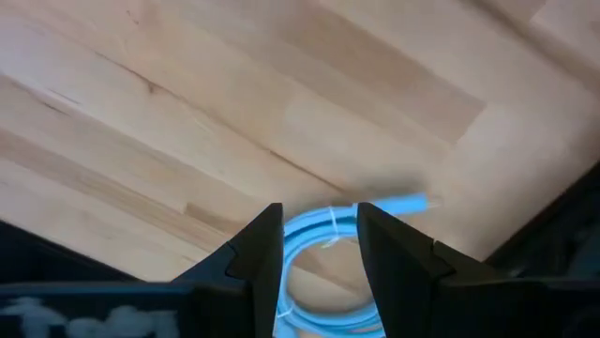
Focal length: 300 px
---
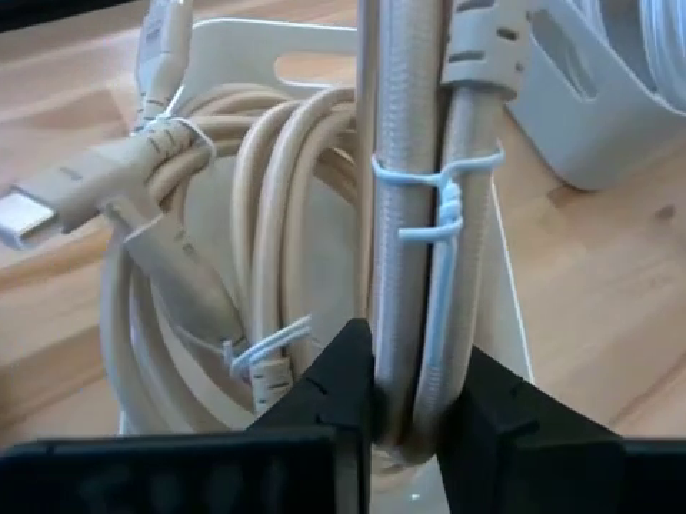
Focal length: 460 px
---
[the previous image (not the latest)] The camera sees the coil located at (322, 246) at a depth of 26.0 cm.
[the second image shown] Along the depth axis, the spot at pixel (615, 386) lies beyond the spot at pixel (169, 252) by 12.3 cm.
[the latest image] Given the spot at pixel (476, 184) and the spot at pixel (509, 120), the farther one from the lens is the spot at pixel (509, 120).
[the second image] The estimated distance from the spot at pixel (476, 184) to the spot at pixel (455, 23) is 2.3 cm.
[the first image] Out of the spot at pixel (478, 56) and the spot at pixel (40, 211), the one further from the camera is the spot at pixel (40, 211).
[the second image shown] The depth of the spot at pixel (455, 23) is 6.5 cm.
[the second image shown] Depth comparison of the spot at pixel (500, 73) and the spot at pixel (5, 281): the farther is the spot at pixel (5, 281).
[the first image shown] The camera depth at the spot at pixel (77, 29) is 19.5 cm.
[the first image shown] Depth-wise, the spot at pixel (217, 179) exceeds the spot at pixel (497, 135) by 4.2 cm.
